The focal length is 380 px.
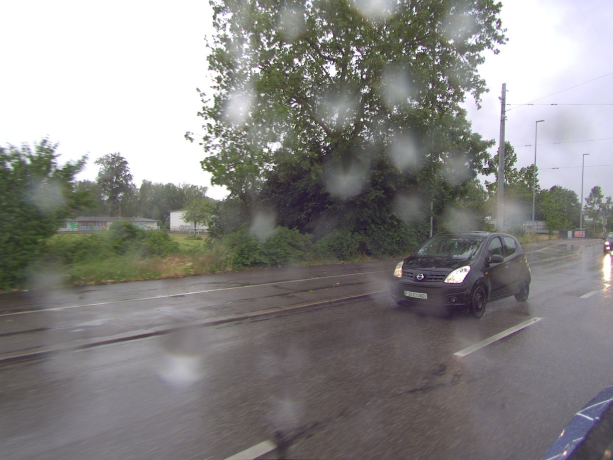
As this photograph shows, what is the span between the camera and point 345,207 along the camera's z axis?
16.1 meters

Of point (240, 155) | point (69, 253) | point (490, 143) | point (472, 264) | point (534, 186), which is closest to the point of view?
point (472, 264)

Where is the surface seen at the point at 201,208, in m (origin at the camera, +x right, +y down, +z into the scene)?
(-5.13, -0.99, 18.24)

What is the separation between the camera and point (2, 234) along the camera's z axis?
748 centimetres

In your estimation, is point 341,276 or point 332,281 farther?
point 341,276

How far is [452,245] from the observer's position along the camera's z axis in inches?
345

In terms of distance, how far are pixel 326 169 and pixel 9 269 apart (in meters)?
11.6

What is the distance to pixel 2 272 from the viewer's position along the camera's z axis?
290 inches

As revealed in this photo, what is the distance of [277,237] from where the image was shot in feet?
41.1

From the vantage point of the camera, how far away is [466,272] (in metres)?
6.74

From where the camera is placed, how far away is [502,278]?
7160 mm

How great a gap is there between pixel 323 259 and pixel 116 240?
720 cm

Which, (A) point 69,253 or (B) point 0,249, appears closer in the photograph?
(B) point 0,249

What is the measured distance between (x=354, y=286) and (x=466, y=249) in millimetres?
2639

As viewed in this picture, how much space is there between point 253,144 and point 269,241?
3122 mm

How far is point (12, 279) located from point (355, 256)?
11368mm

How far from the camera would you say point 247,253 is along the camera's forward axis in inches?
465

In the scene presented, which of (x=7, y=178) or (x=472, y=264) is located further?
(x=7, y=178)

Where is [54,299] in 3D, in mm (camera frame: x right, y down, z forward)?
(-4701, 1255, 6832)

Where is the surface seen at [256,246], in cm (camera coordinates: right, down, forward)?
(-161, 51, 1204)

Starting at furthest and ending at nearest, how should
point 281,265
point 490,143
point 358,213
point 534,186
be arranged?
point 534,186
point 490,143
point 358,213
point 281,265

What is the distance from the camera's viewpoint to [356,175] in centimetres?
1522

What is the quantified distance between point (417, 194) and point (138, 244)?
11.9m
